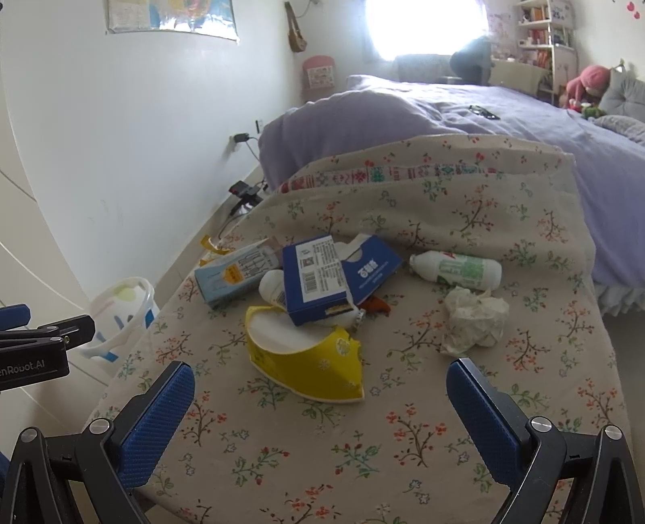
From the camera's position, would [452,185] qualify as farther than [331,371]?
Yes

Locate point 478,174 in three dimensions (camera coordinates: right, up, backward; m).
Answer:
(0.190, 0.120, -0.256)

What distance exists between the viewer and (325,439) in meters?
0.186

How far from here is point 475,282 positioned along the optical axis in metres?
0.251

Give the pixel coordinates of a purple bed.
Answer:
(484,121)

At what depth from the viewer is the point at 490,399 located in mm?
64

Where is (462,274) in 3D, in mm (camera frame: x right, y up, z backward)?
(157, -1, -259)

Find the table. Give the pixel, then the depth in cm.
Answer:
[323,443], 18.4 cm

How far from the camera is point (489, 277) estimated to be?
24.3cm

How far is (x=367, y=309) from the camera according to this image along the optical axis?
270 millimetres

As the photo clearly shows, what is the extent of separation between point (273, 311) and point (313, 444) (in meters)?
0.123

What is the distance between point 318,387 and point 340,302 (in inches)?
2.80

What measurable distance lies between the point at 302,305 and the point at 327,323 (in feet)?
0.089

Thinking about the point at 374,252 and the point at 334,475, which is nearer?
the point at 334,475

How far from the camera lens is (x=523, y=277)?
0.789 ft

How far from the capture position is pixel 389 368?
0.224 m

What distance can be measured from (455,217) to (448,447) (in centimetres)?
24.6

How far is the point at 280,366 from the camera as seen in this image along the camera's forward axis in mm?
191
